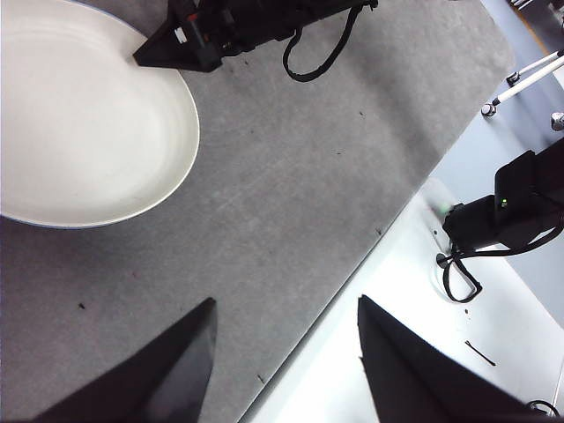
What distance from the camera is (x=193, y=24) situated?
31.5cm

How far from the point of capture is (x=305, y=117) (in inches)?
18.60

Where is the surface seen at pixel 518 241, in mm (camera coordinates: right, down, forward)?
(261, 34, 457)

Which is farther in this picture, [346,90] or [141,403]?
[346,90]

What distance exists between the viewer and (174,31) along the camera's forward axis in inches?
13.23

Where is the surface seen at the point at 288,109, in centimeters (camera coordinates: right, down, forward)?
(0.0, -11.8, 46.2)

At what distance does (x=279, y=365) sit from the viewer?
1.189 feet

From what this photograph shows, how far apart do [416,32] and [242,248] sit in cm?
49.7

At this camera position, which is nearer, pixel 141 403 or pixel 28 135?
pixel 141 403

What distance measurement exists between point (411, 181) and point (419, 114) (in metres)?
0.12

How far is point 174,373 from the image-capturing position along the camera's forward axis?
0.09 metres

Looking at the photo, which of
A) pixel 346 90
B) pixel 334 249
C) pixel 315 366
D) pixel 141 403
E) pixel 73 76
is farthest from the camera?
pixel 346 90

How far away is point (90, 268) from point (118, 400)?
0.877 feet

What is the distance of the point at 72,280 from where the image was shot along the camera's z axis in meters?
0.30

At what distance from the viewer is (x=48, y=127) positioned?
1.012 ft

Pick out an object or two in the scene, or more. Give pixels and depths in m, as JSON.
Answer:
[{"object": "white plate", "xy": [79, 123], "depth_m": 0.325}]

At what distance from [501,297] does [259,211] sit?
376 millimetres

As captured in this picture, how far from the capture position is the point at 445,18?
2.365ft
